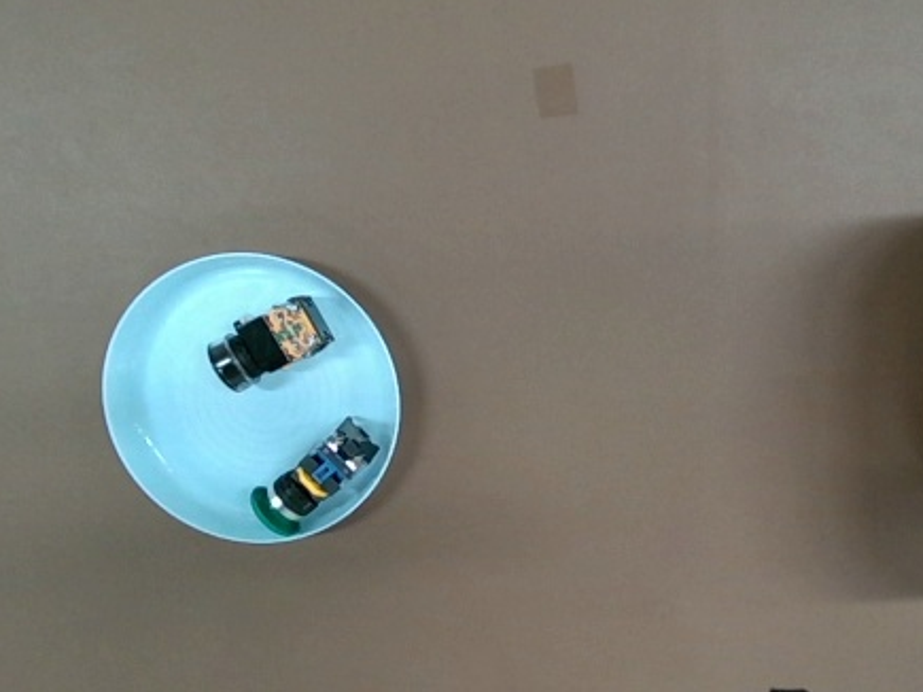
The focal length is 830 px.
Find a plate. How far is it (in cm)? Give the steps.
Position in the image: (200, 442)
Opposite edges: (145, 292), (357, 503)
Apparent span = √((357 - 145)² + (503 - 292)²) = 299 px
Physical span ≈ 18.4 cm
Distance from the camera = focal length · physical span / apparent span = 830 · 18.4 / 299 = 51.1 cm
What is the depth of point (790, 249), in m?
0.519
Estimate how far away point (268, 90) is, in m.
0.496
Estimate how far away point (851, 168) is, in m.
0.510
